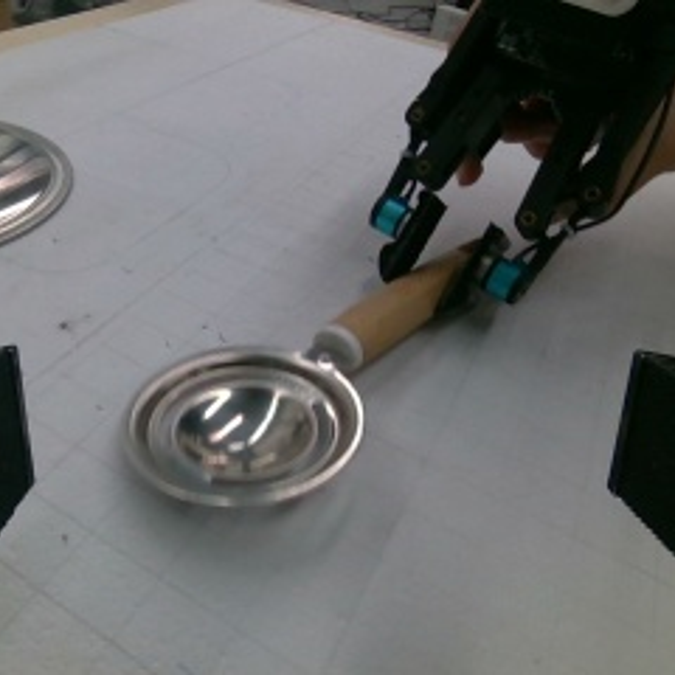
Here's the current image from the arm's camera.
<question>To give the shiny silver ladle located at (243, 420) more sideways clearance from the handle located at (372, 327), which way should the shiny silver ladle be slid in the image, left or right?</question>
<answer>left</answer>
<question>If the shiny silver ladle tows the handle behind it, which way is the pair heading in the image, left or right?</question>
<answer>left</answer>
